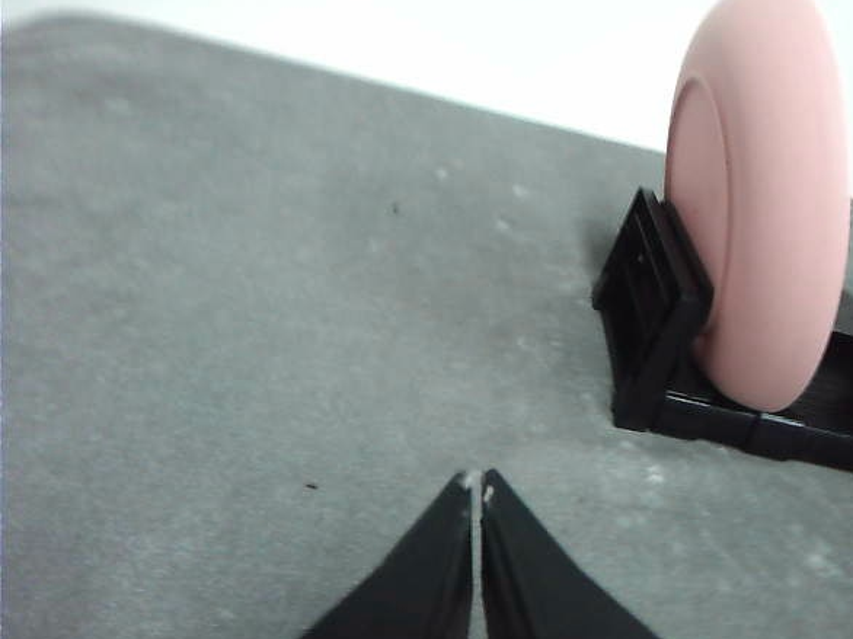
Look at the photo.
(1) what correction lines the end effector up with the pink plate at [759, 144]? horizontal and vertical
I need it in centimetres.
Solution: 10 centimeters to the right, 5 centimeters up.
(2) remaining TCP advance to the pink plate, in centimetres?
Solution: 15 centimeters.
